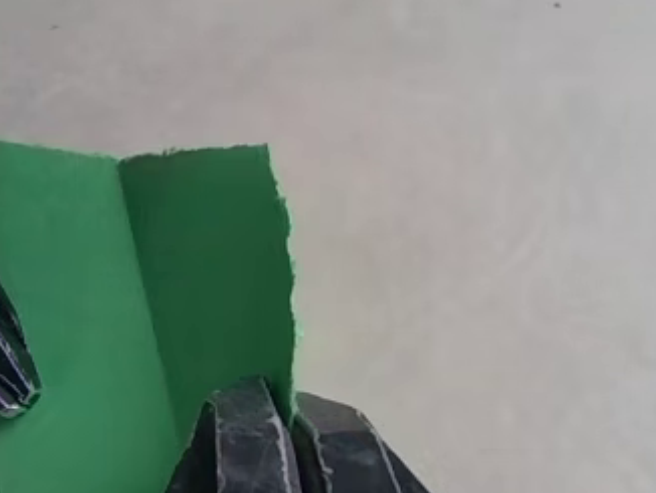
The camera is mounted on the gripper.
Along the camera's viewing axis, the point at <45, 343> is fourteen centimetres out.
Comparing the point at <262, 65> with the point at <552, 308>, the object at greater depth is the point at <262, 65>.
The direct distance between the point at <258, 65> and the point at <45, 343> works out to eight centimetres.
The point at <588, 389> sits twelve centimetres from the camera.
